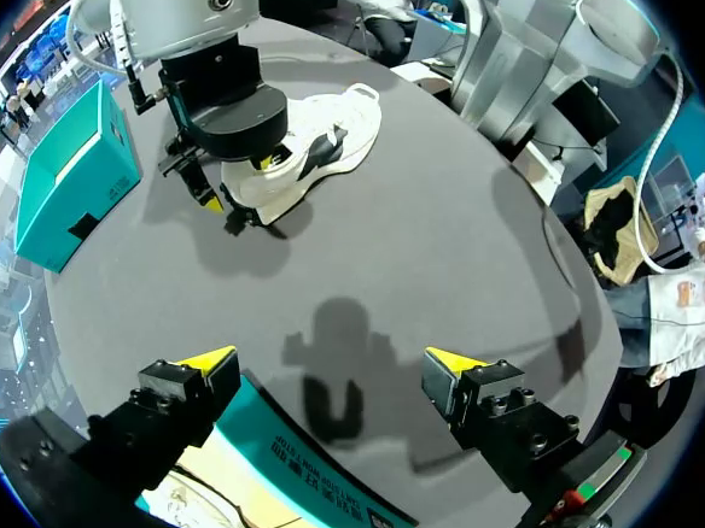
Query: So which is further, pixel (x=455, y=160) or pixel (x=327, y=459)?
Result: Pixel (x=455, y=160)
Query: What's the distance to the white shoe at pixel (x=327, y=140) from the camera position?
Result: 0.310 meters
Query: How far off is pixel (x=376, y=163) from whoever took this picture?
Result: 0.393 meters
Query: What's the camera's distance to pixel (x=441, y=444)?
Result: 0.278 meters
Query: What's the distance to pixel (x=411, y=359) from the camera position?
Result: 0.311 meters
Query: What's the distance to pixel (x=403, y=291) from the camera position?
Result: 0.337 meters
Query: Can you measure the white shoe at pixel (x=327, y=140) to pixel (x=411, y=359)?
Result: 0.308 meters
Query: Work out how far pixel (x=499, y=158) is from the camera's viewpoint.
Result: 0.438 meters
